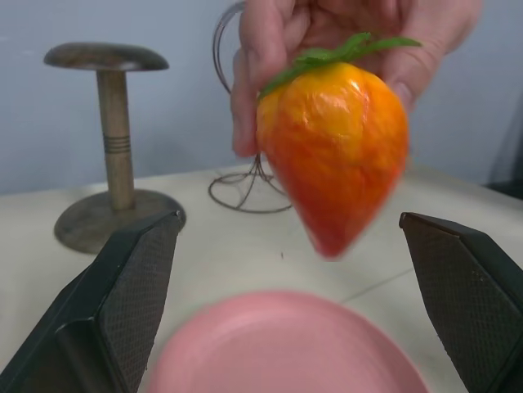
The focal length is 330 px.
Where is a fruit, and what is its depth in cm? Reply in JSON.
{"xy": [333, 151], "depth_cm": 9.3}
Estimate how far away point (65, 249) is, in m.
0.375
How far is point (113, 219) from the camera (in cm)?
41.5
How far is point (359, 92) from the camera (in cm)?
9.2
